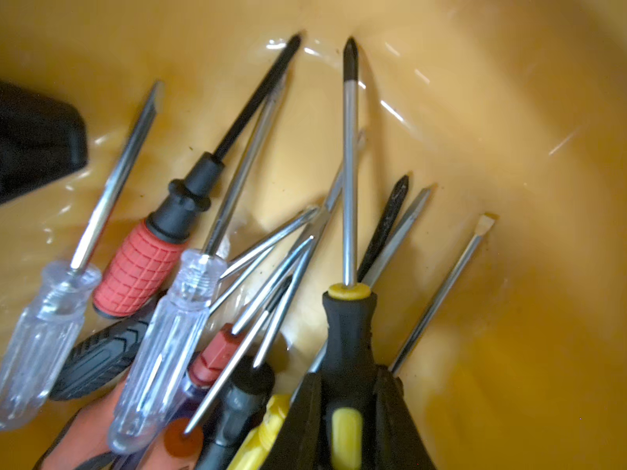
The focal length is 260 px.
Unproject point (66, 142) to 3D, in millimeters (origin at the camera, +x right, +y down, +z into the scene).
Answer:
(-63, -22, 74)

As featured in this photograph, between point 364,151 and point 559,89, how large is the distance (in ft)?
0.189

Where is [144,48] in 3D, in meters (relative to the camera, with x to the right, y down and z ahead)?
(-0.052, -0.054, 0.087)

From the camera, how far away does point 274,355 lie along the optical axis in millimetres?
124

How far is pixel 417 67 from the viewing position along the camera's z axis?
82mm

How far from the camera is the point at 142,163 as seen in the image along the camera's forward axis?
4.08 inches

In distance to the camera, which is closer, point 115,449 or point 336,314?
point 336,314

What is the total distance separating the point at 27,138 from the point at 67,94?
2.0 cm

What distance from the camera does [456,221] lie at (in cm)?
9.2

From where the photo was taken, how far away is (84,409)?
131mm

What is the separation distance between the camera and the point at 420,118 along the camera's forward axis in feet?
0.282

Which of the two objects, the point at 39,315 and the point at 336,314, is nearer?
the point at 336,314

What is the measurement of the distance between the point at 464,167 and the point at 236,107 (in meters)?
0.082

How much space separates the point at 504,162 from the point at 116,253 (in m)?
0.145

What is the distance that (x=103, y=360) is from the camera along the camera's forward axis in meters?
0.120

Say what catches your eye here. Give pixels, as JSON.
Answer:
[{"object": "black-and-yellow screwdriver", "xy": [349, 326]}]

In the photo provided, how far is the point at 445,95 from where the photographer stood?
0.267 ft

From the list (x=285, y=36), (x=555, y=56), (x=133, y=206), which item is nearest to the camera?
(x=555, y=56)
